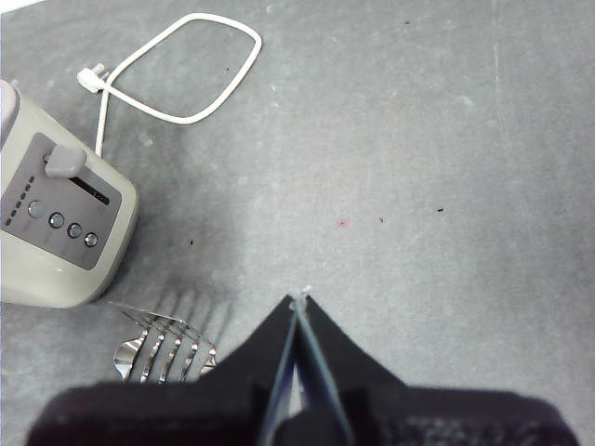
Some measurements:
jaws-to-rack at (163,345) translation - 13.1 cm to the left; 17.6 cm down; 20.7 cm forward
